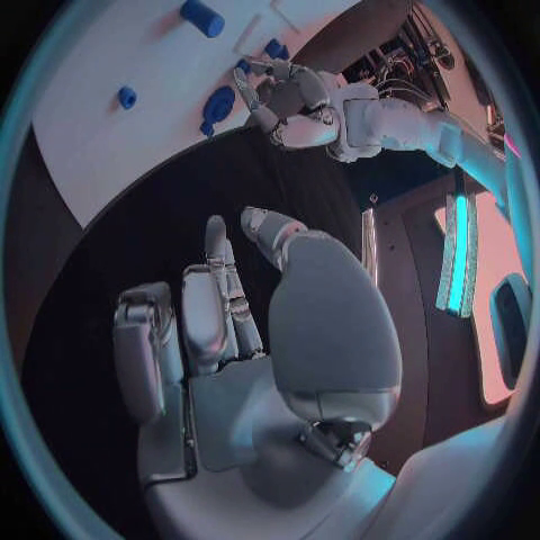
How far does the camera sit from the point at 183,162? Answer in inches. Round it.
That's 9 in.
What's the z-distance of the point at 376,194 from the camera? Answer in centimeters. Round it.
That's 230 cm.
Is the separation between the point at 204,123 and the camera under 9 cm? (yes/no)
no
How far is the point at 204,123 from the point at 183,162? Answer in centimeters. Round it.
About 7 cm.
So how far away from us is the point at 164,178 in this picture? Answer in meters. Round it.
Looks like 0.21 m.
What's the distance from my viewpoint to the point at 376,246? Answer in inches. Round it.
Maybe 86 in.
